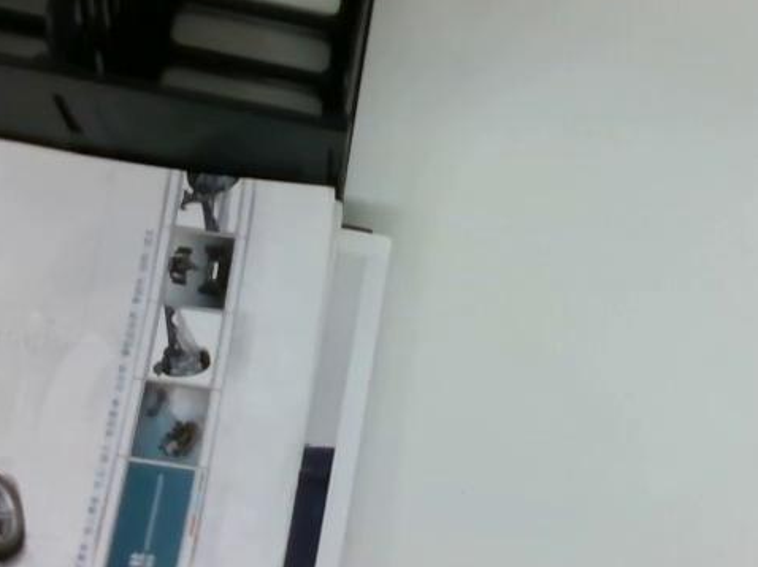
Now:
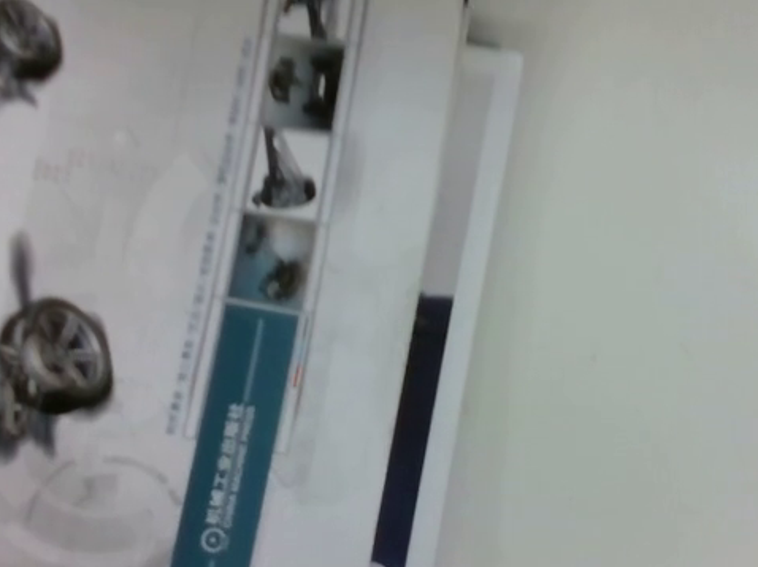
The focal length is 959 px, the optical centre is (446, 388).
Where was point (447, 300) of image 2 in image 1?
[330, 450]
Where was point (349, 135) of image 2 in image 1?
[239, 312]
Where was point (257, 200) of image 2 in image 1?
[158, 369]
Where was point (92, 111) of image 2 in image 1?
[10, 295]
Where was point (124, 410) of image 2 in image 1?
[35, 562]
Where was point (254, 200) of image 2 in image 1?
[155, 369]
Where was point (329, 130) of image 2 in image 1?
[221, 308]
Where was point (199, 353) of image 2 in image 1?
[103, 508]
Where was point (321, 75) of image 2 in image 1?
[214, 261]
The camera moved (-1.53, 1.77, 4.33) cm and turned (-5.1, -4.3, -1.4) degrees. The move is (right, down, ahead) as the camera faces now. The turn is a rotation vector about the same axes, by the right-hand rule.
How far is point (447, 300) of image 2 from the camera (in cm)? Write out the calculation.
Match in image 1: (330, 450)
Lens distortion: small
With the camera's turn undone = (330, 450) rotated by (5.1, 4.3, 1.4) degrees = (402, 362)
Disparity in y = 362 - 300 = 62 px
Pixels from centre = 362 - 388 = -26 px
Depth = (focal length · move down - pixels from centre · move ahead) / disparity = (959 · 1.77 - (-26) · 4.33) / 62 = (1697.43 - (-112.58)) / 62 = 1810.01 / 62 = 29.2 cm
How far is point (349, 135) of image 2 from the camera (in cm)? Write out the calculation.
Match in image 1: (239, 312)
Lens distortion: small
With the camera's turn undone = (239, 312) rotated by (5.1, 4.3, 1.4) degrees = (314, 223)
Disparity in y = 223 - 135 = 88 px
Pixels from centre = 223 - 388 = -165 px
Depth = (focal length · move down - pixels from centre · move ahead) / disparity = (959 · 1.77 - (-165) · 4.33) / 88 = (1697.43 - (-714.45)) / 88 = 2411.88 / 88 = 27.4 cm
